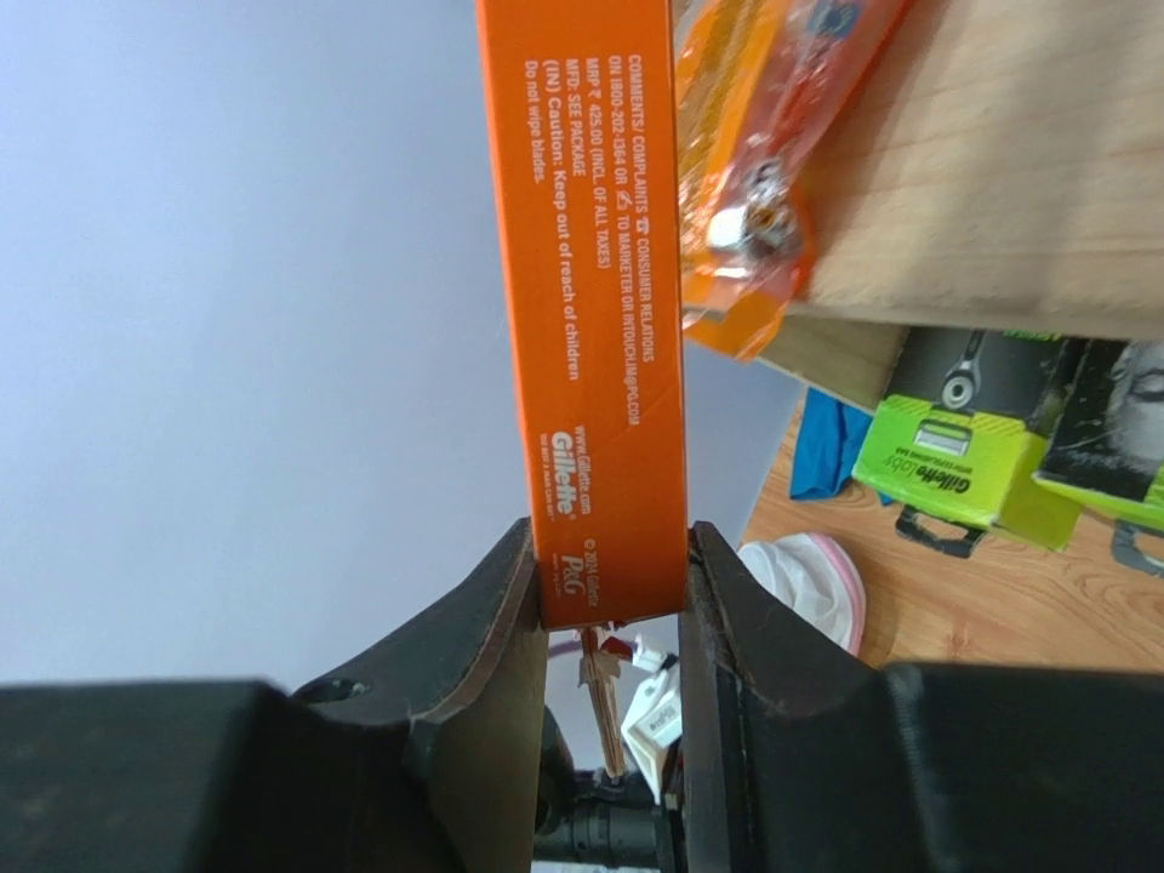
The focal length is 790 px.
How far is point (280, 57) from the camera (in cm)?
69.1
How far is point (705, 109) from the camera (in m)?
0.267
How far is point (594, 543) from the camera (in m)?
0.119
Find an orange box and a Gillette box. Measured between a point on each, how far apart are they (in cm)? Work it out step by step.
Orange box: at (575, 56), depth ≈ 9.5 cm
Gillette box: at (968, 410), depth ≈ 37.9 cm
Offset across the image ≈ 18.2 cm
Depth offset = 37.9 - 9.5 = 28.4 cm
Distance = sqrt(offset across the image^2 + depth offset^2) = sqrt(18.2^2 + 28.4^2) = 33.7 cm
